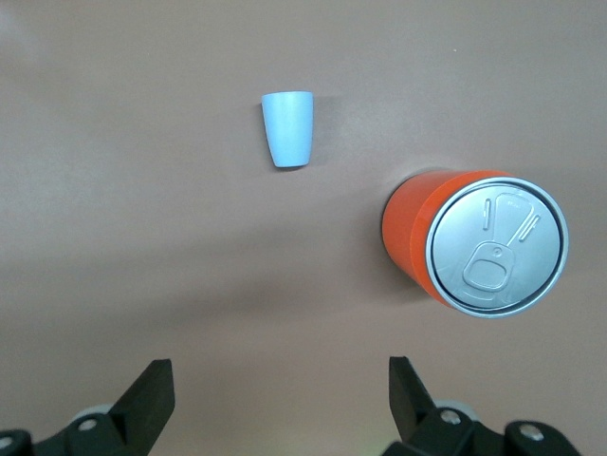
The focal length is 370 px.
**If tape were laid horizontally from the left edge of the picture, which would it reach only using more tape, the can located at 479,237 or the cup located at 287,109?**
the can

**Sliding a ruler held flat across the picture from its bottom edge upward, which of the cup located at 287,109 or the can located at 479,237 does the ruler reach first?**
the can

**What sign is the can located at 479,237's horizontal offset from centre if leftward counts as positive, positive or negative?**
negative

